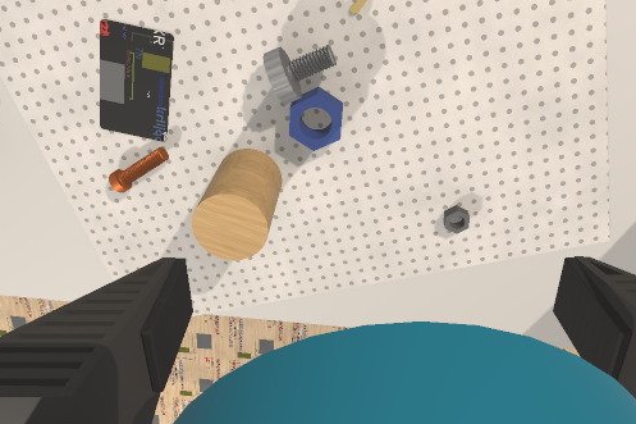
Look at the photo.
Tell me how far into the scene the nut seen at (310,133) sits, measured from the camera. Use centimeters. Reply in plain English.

It's about 40.0 cm away.

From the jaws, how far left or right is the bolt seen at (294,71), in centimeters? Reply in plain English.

Just about 3.5 cm left.

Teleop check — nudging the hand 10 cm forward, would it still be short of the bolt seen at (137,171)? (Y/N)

Y

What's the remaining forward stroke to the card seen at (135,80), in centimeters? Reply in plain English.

29.1 cm forward.

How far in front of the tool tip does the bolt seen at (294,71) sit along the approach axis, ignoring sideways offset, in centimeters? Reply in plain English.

26.3 cm more.

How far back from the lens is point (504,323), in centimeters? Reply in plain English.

That's 49.1 cm.

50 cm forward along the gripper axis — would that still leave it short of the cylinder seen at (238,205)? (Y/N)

N

